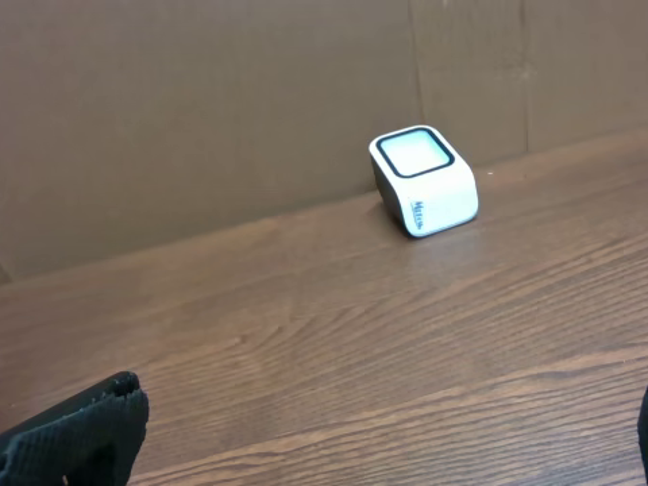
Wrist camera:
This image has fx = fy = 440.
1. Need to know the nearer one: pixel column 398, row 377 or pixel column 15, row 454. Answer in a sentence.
Of the two, pixel column 398, row 377 and pixel column 15, row 454, the one nearest the camera is pixel column 15, row 454.
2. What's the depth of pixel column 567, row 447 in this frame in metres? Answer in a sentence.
From the look of it, pixel column 567, row 447 is 0.240 m from the camera.
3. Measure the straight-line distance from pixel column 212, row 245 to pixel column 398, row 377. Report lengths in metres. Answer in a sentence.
The estimated distance from pixel column 398, row 377 to pixel column 212, row 245 is 0.364 m.
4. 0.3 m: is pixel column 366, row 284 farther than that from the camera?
yes
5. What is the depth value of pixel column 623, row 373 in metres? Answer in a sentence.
Looking through the camera, pixel column 623, row 373 is about 0.270 m away.
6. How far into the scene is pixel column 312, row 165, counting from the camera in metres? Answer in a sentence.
Measured from the camera, pixel column 312, row 165 is 0.623 m away.
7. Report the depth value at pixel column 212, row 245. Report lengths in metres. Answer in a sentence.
Looking through the camera, pixel column 212, row 245 is about 0.606 m away.
